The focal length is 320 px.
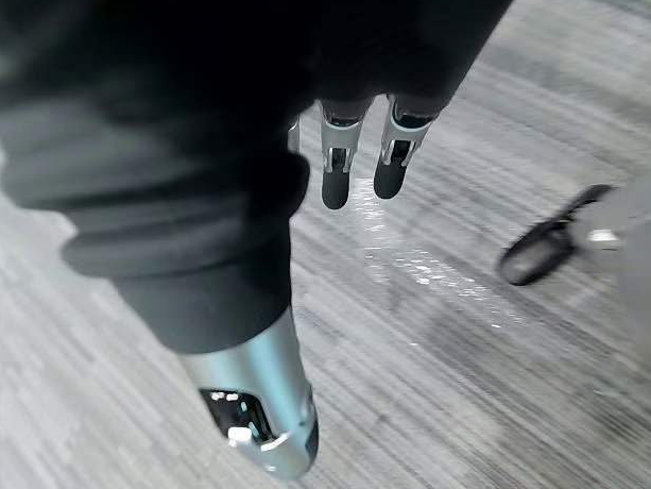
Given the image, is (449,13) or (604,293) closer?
(449,13)

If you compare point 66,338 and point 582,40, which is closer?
point 582,40

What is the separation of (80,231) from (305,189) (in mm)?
48

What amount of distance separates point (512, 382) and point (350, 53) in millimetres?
602

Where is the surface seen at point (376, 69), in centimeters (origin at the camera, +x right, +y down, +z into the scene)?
(1.5, -5.2, 9.8)

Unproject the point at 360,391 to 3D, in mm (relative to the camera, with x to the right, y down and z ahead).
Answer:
(68, 284, 616)

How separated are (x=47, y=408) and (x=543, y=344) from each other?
1.471 metres

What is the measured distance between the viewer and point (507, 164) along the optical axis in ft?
1.796

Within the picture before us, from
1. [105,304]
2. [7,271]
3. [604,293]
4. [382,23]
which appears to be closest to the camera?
[382,23]

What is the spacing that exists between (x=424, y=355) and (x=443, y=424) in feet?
0.415

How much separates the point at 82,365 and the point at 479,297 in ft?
3.663

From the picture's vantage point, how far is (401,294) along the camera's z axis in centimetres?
58.5

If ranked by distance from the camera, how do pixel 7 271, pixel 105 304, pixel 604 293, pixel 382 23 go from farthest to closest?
pixel 7 271, pixel 105 304, pixel 604 293, pixel 382 23

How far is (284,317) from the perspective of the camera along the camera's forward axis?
9.5 cm

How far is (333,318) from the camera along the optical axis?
0.626m

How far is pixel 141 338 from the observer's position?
2.730 ft

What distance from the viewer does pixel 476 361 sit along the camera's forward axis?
548mm

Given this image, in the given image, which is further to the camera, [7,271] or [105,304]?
[7,271]

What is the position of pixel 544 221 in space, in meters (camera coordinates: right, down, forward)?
(0.356, -0.037, 0.540)

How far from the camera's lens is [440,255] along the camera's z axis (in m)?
0.573

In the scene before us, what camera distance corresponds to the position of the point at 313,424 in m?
0.102

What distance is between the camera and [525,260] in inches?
20.76

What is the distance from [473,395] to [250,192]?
2.016 feet
